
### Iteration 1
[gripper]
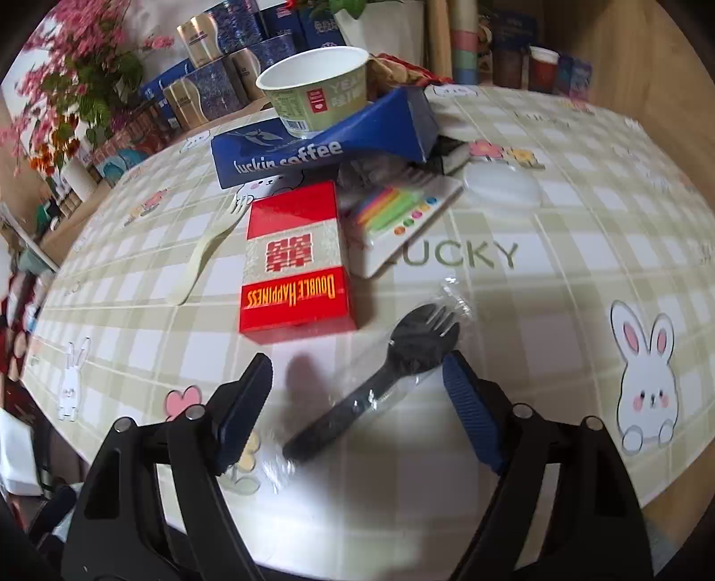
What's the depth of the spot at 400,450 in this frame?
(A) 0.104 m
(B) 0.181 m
(A)
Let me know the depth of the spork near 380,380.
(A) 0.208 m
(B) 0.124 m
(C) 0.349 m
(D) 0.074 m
(B)

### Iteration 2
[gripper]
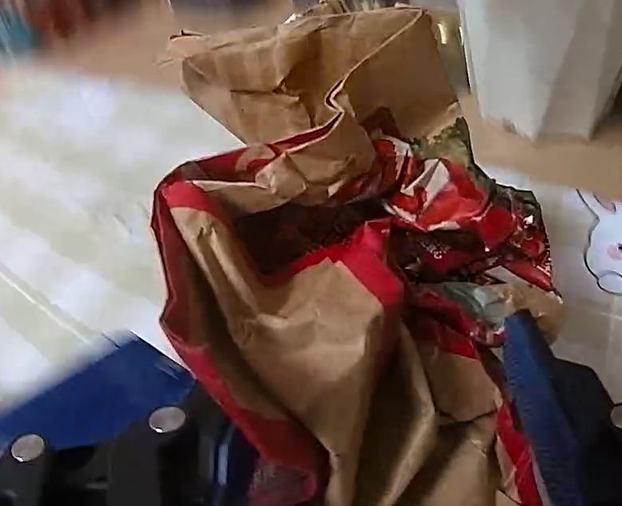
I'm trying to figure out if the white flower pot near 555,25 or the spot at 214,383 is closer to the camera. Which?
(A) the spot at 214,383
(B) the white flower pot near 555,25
(A)
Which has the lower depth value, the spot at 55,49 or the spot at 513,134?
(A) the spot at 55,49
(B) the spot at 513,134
(B)
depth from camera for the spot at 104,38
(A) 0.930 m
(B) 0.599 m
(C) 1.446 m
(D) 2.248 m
(B)

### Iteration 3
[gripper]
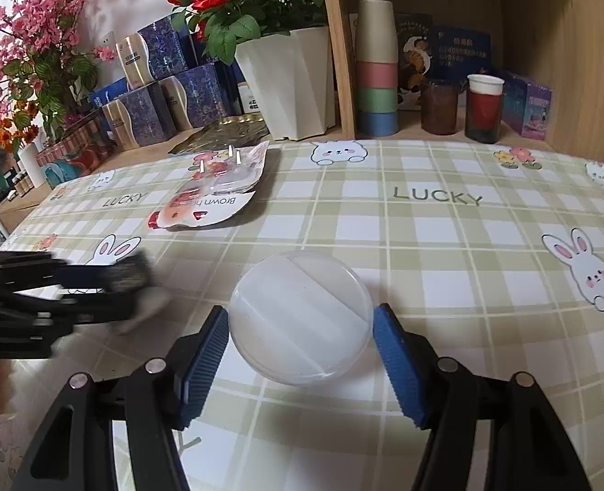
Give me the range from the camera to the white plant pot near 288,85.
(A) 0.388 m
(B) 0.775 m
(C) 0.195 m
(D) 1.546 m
(A)
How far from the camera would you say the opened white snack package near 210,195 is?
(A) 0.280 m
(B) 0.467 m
(A)
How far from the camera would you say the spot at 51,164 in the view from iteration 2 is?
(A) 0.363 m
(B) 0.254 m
(A)
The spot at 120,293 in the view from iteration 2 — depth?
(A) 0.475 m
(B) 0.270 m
(B)
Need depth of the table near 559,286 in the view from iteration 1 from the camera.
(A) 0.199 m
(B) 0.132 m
(B)
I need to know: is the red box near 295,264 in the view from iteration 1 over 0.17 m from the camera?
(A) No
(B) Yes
(A)
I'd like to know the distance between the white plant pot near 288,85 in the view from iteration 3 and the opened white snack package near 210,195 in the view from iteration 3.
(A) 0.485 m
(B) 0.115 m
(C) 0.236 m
(C)
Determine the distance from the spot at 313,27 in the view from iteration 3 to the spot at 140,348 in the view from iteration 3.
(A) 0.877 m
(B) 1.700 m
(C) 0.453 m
(C)
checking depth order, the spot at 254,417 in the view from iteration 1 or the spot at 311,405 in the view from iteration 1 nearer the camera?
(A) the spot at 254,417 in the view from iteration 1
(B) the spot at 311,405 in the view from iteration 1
(A)
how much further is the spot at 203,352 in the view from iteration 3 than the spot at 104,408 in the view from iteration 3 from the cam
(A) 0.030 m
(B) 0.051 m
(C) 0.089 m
(A)
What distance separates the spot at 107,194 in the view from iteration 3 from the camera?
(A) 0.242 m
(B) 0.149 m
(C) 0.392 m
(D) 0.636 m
(C)
